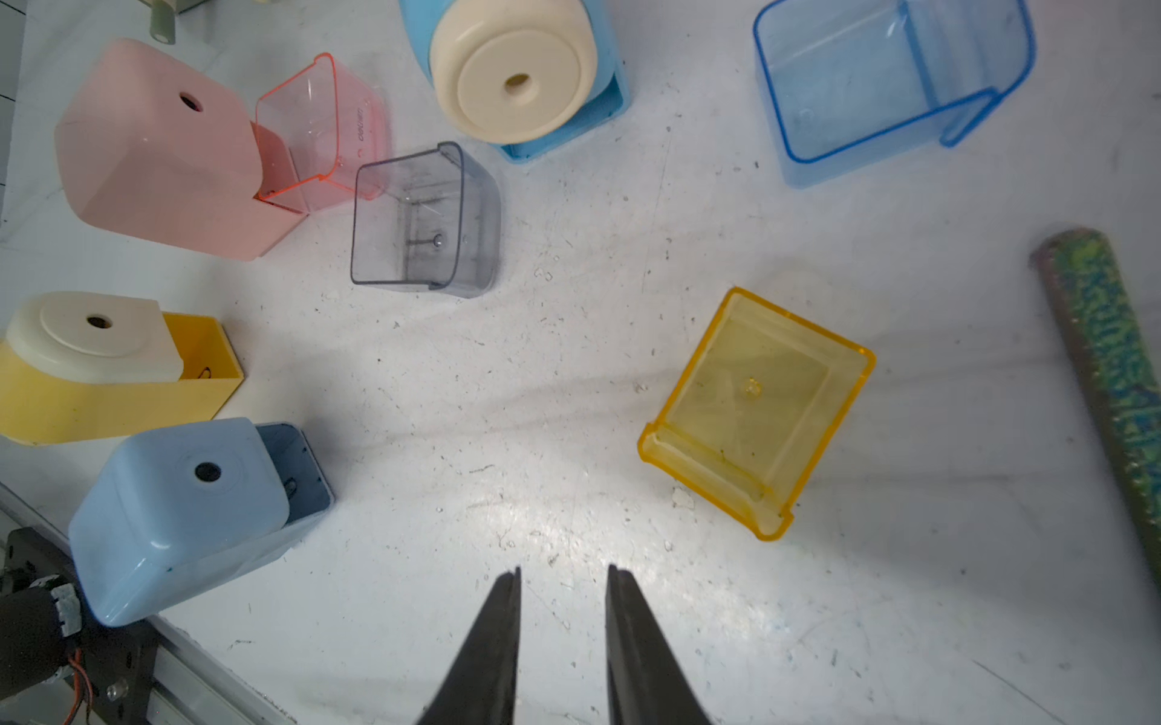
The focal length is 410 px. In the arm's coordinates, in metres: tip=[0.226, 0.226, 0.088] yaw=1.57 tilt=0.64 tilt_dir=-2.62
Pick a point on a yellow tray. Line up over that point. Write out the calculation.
Yellow tray: at (753, 406)
Spot straight below the gripper: (631, 510)
Offset right in the image ≈ 0.047 m
Offset up in the image ≈ 0.040 m
Image right, in the arm's axes = (cos(yaw), sin(yaw)) = (cos(1.57), sin(1.57)) = (0.001, 1.000)
Image up, in the arm's axes = (-sin(yaw), cos(yaw)) = (-1.000, 0.001)
Move = offset right × image right + offset up × image up = 0.047 × (0.001, 1.000) + 0.040 × (-1.000, 0.001) = (-0.040, 0.047) m
Goal = tip + move = (0.226, 0.226) + (-0.040, 0.047) = (0.186, 0.273) m
Length of the move = √((-0.040)² + 0.047²) = 0.062 m
Already lined up (within 0.02 m)? 0.062 ≥ 0.02, so no
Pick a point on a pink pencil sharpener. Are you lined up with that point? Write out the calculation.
Pink pencil sharpener: at (162, 151)
Spot straight below the gripper: (631, 510)
Offset right in the image ≈ -0.175 m
Offset up in the image ≈ 0.135 m
Image right, in the arm's axes = (cos(yaw), sin(yaw)) = (cos(1.57), sin(1.57)) = (0.001, 1.000)
Image up, in the arm's axes = (-sin(yaw), cos(yaw)) = (-1.000, 0.001)
Move = offset right × image right + offset up × image up = -0.175 × (0.001, 1.000) + 0.135 × (-1.000, 0.001) = (-0.135, -0.175) m
Goal = tip + move = (0.226, 0.226) + (-0.135, -0.175) = (0.091, 0.051) m
Length of the move = √((-0.135)² + (-0.175)²) = 0.221 m
Lined up (within 0.02 m)? 0.221 ≥ 0.02, so no
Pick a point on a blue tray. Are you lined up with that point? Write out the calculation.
Blue tray: at (880, 83)
Spot straight below the gripper: (631, 510)
Offset right in the image ≈ 0.090 m
Offset up in the image ≈ 0.143 m
Image right, in the arm's axes = (cos(yaw), sin(yaw)) = (cos(1.57), sin(1.57)) = (0.001, 1.000)
Image up, in the arm's axes = (-sin(yaw), cos(yaw)) = (-1.000, 0.001)
Move = offset right × image right + offset up × image up = 0.090 × (0.001, 1.000) + 0.143 × (-1.000, 0.001) = (-0.143, 0.090) m
Goal = tip + move = (0.226, 0.226) + (-0.143, 0.090) = (0.083, 0.316) m
Length of the move = √((-0.143)² + 0.090²) = 0.169 m
Lined up (within 0.02 m)? 0.169 ≥ 0.02, so no
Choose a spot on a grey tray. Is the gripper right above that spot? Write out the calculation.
Grey tray: at (420, 220)
Spot straight below the gripper: (631, 510)
Offset right in the image ≈ -0.102 m
Offset up in the image ≈ 0.124 m
Image right, in the arm's axes = (cos(yaw), sin(yaw)) = (cos(1.57), sin(1.57)) = (0.001, 1.000)
Image up, in the arm's axes = (-sin(yaw), cos(yaw)) = (-1.000, 0.001)
Move = offset right × image right + offset up × image up = -0.102 × (0.001, 1.000) + 0.124 × (-1.000, 0.001) = (-0.124, -0.102) m
Goal = tip + move = (0.226, 0.226) + (-0.124, -0.102) = (0.102, 0.124) m
Length of the move = √((-0.124)² + (-0.102)²) = 0.161 m
Lined up (within 0.02 m)? 0.161 ≥ 0.02, so no
